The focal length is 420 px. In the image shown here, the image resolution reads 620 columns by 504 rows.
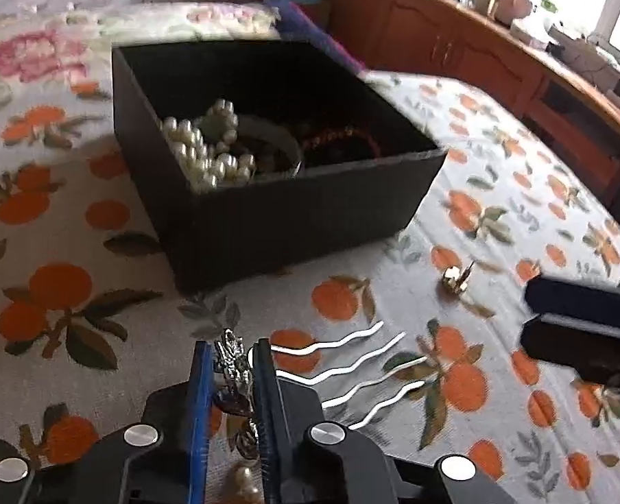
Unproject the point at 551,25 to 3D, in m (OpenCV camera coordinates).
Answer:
(1.007, -0.869, 1.296)

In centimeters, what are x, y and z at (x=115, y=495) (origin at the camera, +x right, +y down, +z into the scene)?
(-3.0, 4.1, 5.6)

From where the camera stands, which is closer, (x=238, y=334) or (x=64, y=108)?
(x=238, y=334)

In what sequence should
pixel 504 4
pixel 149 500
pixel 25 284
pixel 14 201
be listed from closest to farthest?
pixel 149 500
pixel 25 284
pixel 14 201
pixel 504 4

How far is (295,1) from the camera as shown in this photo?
1629mm

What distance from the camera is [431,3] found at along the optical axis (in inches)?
52.81

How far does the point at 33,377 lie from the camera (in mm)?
121

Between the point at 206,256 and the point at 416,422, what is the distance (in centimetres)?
10.6

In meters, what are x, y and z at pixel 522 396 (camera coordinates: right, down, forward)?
(0.107, 0.069, 0.181)

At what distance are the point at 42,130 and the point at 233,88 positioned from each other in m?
0.12

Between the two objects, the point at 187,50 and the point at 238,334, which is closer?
the point at 238,334

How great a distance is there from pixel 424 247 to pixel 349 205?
0.242 feet

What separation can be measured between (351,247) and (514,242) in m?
0.13

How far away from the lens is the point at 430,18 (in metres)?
1.37

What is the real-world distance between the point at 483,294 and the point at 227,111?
171 mm

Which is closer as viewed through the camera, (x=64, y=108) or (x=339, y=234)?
(x=339, y=234)

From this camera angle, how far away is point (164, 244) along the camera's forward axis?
0.17 metres

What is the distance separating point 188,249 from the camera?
0.14m

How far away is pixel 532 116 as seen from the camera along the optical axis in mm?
1181

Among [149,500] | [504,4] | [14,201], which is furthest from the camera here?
[504,4]

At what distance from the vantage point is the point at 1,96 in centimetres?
21.7

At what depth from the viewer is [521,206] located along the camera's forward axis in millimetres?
301

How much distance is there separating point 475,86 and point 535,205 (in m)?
1.21
